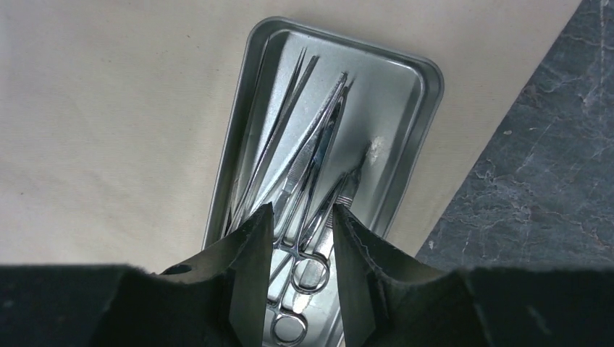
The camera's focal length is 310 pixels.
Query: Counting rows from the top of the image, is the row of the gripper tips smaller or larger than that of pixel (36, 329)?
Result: smaller
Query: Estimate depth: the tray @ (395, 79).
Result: 15.9 cm
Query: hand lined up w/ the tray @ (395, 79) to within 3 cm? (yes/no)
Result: no
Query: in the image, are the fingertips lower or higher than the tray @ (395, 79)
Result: lower
